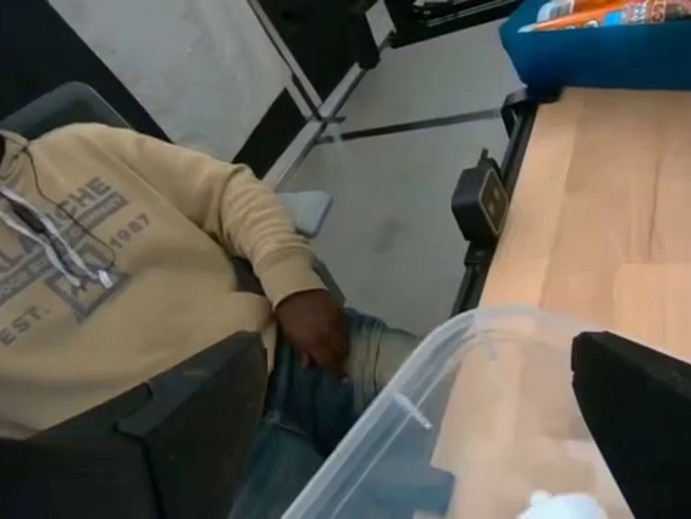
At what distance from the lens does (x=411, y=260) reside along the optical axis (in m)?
1.598

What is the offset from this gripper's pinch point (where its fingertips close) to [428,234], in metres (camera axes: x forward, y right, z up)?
(1.529, 0.280, 0.109)

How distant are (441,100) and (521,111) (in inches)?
72.63

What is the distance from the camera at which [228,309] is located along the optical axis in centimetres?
68.6

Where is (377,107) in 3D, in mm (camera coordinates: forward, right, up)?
(2479, 178, 818)

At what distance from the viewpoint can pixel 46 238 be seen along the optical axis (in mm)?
578

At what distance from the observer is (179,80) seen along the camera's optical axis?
2.047 metres

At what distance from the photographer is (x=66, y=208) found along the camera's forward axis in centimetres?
59.7

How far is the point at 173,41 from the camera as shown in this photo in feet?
6.638

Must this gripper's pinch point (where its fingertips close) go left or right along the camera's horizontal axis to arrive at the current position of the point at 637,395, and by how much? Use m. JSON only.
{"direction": "right", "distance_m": 0.033}

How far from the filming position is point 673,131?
366 millimetres

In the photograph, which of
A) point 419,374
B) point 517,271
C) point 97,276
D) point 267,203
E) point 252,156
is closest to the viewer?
point 419,374

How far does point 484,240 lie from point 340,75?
2.695 meters

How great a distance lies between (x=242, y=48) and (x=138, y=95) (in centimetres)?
65.2

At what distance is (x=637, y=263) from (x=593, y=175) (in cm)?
10.4

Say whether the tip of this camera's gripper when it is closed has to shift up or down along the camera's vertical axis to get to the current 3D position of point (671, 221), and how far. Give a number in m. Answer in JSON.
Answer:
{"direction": "up", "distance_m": 0.046}

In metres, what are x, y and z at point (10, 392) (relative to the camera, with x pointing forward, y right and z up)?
(0.537, -0.375, -0.150)

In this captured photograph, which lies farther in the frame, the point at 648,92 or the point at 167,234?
the point at 167,234

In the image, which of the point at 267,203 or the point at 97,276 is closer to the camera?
the point at 97,276

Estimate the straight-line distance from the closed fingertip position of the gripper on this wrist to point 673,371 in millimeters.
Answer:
51

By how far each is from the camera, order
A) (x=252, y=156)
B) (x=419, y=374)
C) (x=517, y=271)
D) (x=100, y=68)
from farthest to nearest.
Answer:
1. (x=252, y=156)
2. (x=100, y=68)
3. (x=517, y=271)
4. (x=419, y=374)

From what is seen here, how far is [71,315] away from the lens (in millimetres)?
573

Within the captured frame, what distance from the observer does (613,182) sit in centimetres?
36.2

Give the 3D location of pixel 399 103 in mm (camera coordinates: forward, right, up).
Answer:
(2390, 284, 814)

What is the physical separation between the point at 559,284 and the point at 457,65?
7.564 ft

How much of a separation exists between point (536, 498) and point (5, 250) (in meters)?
0.602

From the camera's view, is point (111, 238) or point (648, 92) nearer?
point (648, 92)
